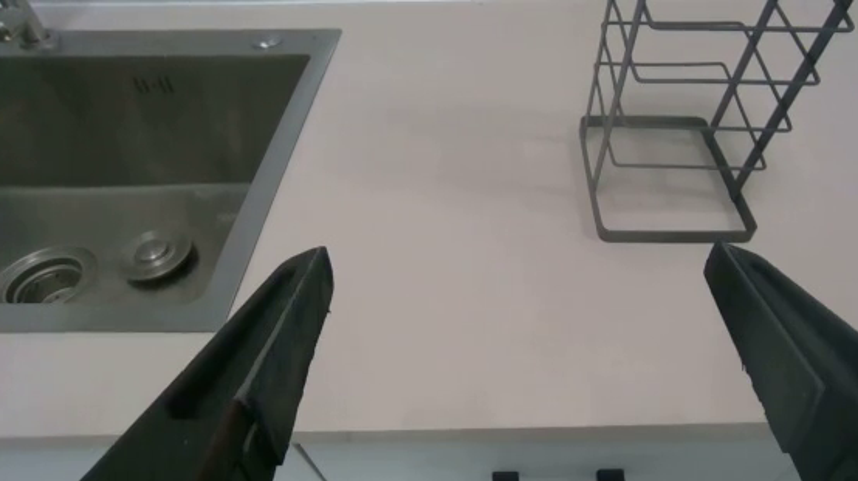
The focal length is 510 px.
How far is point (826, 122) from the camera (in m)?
0.511
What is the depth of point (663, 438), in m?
0.310
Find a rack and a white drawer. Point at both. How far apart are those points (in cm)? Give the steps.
Rack: at (705, 126), depth ≈ 48.4 cm
White drawer: at (401, 477), depth ≈ 39.6 cm
Difference in the image plane ≈ 41.4 cm
Depth difference = 48.4 − 39.6 = 8.8 cm
Straight-line distance = √(difference in the image plane² + depth difference²) = √(41.4² + 8.8²) = 42.3 cm
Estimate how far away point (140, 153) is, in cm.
66.6
